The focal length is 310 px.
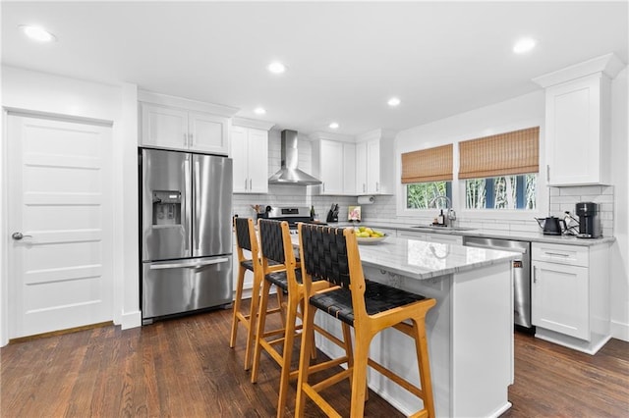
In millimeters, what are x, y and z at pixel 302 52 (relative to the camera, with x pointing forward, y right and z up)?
(2482, -98, 1253)

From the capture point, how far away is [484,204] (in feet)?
13.3

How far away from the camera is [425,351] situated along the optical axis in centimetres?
146

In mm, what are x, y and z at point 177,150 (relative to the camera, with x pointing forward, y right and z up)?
(3518, -1552, 662)

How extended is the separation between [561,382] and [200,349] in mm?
2704

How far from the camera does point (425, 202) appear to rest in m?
4.86

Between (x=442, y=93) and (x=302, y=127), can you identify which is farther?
(x=302, y=127)

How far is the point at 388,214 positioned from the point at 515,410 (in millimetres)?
3629

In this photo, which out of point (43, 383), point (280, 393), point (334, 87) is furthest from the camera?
point (334, 87)

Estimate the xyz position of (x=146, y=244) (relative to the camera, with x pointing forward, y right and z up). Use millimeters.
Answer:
(3209, -1731, -371)

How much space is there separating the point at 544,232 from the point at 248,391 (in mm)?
3052

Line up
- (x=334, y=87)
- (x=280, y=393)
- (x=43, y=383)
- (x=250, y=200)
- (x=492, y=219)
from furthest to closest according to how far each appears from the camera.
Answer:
(x=250, y=200), (x=492, y=219), (x=334, y=87), (x=43, y=383), (x=280, y=393)

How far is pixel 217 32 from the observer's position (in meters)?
2.21

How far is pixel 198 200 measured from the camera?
3467mm

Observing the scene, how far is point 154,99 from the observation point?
11.0 feet

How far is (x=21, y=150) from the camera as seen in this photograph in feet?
9.39

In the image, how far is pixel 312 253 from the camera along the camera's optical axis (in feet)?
5.01

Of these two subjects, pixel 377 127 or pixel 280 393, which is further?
pixel 377 127

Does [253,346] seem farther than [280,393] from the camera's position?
Yes

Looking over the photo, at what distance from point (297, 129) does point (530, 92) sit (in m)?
3.04

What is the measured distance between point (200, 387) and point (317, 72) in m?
2.69

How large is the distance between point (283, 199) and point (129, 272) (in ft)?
8.06

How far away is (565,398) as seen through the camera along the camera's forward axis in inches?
76.5
